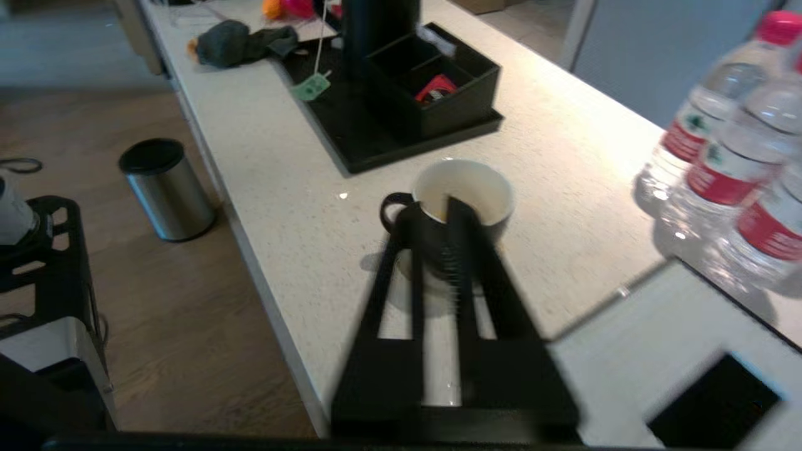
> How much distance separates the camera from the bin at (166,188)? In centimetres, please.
I'd estimate 135.3 cm.
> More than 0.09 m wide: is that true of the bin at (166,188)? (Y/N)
Y
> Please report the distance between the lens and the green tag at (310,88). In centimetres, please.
Roughly 62.2 cm from the viewpoint.
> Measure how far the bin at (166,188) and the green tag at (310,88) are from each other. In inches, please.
I'd say 38.7 in.
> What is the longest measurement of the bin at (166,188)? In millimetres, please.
Around 382 mm long.
